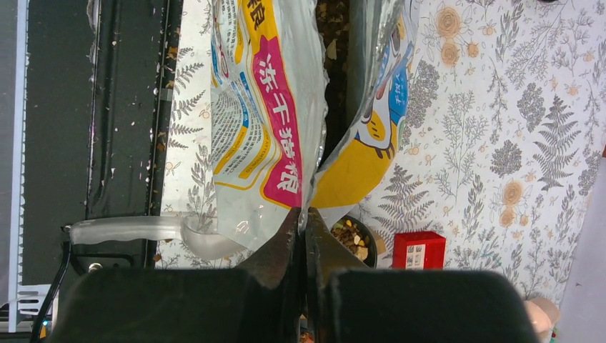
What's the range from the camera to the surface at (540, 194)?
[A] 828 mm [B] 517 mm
B
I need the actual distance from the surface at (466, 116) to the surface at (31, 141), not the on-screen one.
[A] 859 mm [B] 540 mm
B
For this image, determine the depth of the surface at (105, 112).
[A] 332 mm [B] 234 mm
A
